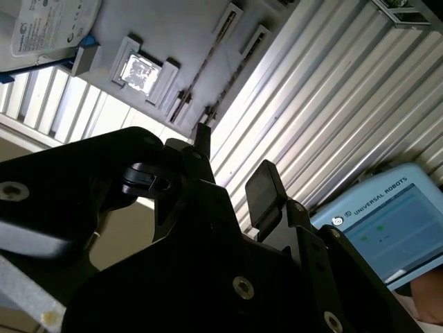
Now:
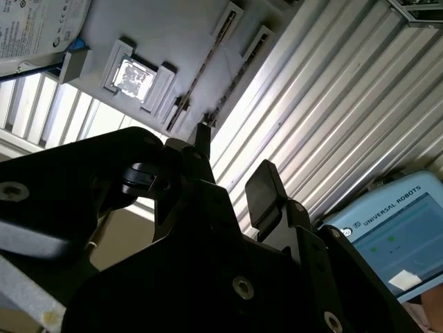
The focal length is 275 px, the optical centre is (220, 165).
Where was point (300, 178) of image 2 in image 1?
[295, 170]
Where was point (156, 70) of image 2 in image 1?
[161, 65]
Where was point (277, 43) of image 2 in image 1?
[273, 41]
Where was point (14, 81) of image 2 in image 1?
[28, 74]
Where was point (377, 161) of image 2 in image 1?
[367, 155]
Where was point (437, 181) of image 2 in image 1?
[423, 173]
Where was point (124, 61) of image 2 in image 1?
[132, 56]
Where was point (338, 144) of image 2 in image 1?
[331, 137]
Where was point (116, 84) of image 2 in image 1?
[124, 78]
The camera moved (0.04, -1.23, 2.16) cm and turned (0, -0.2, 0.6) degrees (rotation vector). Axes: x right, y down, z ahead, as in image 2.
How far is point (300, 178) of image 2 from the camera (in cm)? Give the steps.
Same point in image 1: (295, 170)
Lens distortion: small
With the camera's turn undone = (295, 170) rotated by (0, 0.2, -0.6) degrees = (296, 169)
Shift in y = 169 - 178 = -9 px, too small to triangulate
Depth ≈ 36.4 cm
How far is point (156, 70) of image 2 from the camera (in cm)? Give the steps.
Same point in image 1: (161, 65)
Lens distortion: small
With the camera's turn undone = (161, 65) rotated by (0, 0.2, -0.6) degrees = (161, 66)
Shift in x = 161 - 156 = 5 px, too small to triangulate
Depth ≈ 29.0 cm
